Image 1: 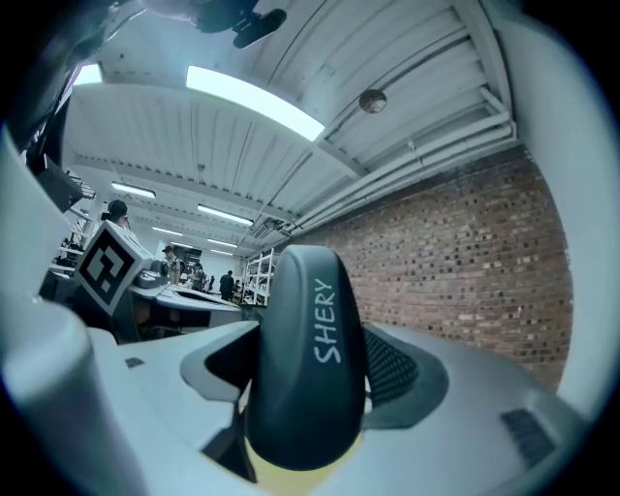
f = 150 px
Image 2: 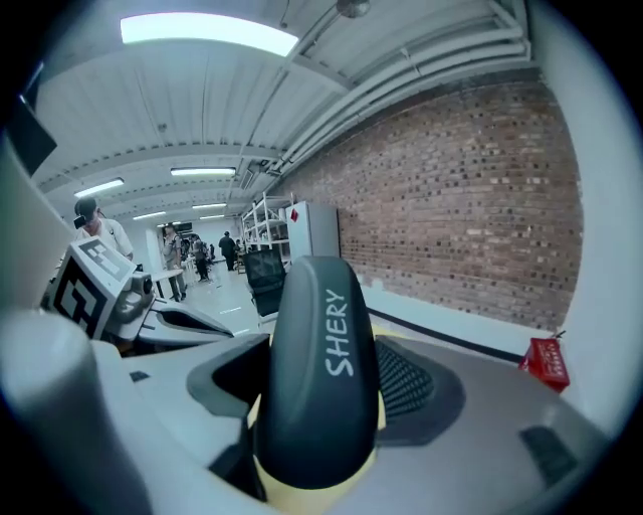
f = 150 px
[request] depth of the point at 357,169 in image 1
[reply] Roughly 1.69 m.
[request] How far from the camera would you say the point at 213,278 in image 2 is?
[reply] Its depth is about 4.07 m.
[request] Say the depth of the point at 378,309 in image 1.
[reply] I'd estimate 1.52 m.
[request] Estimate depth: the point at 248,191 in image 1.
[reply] That's 2.45 m.
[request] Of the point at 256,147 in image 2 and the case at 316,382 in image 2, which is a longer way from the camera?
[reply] The point at 256,147 in image 2 is farther.
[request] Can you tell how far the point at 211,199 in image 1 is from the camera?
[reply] Its depth is about 2.31 m.
